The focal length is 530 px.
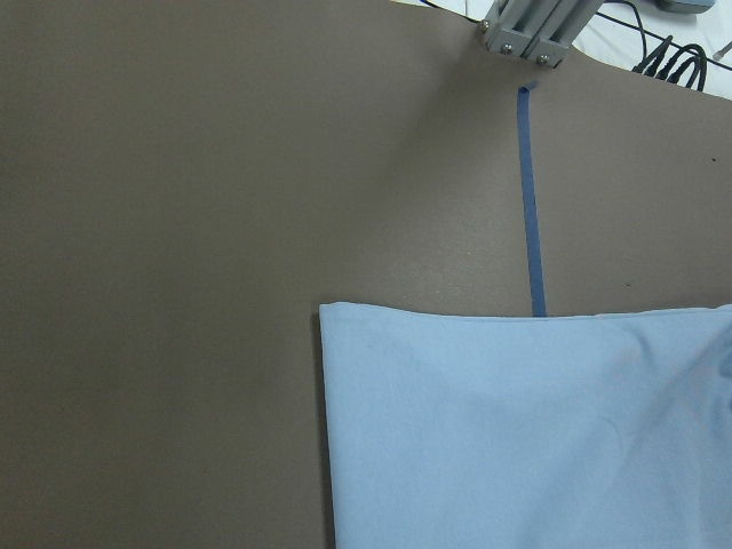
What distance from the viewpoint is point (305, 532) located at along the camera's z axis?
26.2cm

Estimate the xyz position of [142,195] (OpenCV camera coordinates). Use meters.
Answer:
(-0.130, -0.048, 0.307)

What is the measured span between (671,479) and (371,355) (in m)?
0.20

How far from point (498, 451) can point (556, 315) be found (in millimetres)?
102

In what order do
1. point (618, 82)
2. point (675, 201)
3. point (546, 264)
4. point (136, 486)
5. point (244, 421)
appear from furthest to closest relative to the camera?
point (618, 82) > point (675, 201) > point (546, 264) > point (244, 421) > point (136, 486)

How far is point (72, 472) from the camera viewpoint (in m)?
0.25

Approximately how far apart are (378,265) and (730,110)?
0.39 meters

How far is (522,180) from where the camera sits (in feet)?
1.27

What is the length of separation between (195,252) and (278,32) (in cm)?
18.3

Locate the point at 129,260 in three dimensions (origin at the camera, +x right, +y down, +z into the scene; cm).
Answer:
(-12.9, -1.0, 29.1)

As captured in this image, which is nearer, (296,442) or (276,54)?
(296,442)

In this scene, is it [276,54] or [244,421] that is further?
[276,54]

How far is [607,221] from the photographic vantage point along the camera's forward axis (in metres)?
0.40

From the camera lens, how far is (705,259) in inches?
16.01

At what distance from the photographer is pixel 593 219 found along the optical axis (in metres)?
0.39

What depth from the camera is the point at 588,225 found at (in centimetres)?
38.8

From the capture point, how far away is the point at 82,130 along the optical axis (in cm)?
31.3

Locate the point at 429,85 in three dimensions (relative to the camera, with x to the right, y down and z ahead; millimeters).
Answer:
(47, -145, 400)

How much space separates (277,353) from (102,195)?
134 millimetres

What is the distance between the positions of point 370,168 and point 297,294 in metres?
0.10

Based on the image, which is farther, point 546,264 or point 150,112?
point 546,264

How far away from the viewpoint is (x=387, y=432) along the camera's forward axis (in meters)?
0.29

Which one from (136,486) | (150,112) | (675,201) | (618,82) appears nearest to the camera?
(136,486)
